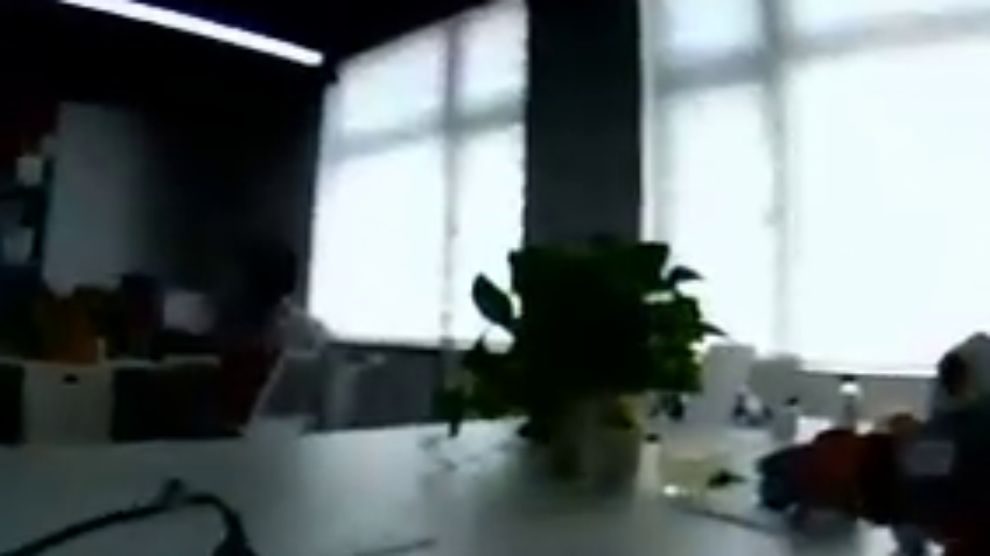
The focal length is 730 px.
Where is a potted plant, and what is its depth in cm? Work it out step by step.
Position in the image: (599, 326)
Edges: (476, 306), (688, 390)
Size in the image = √((688 - 476)² + (390 - 306)²) = 228 px
Physical size ≈ 36.0 cm
Distance from the camera = focal length × physical size / size in the image = 730 × 36.0 / 228 = 115.3 cm
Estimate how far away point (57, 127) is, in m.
4.505
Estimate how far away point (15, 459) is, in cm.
84.1
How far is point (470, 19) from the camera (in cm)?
362.8
